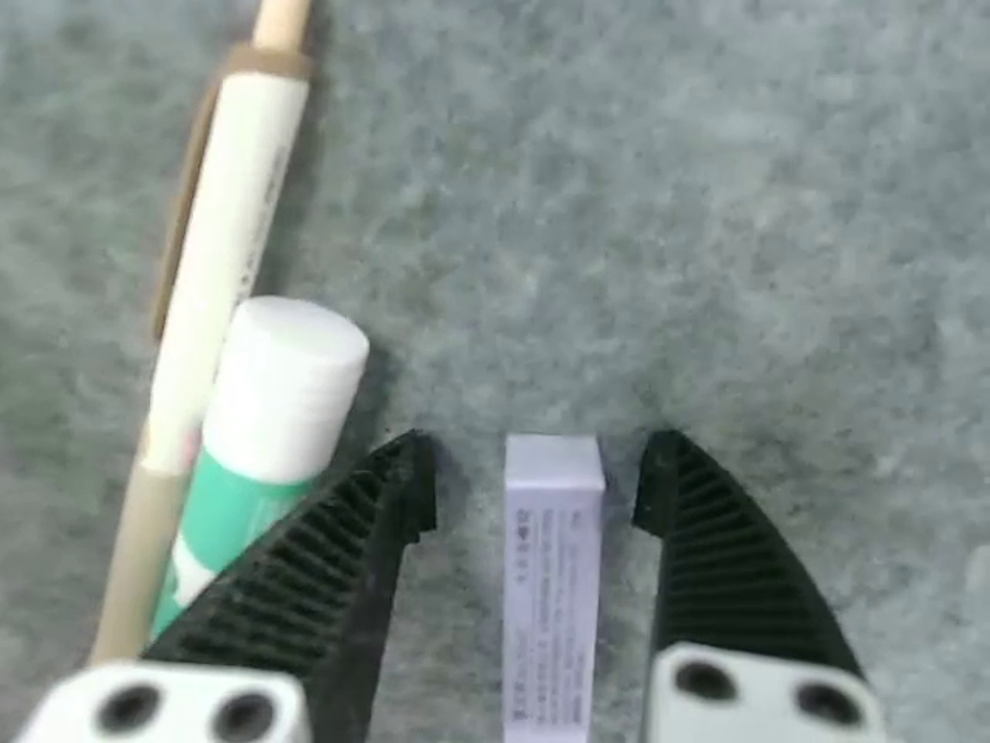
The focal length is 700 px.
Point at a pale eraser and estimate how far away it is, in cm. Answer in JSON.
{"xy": [553, 588], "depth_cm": 11.5}
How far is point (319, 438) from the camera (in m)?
0.11
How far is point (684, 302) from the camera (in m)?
0.11
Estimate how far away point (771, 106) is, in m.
0.10
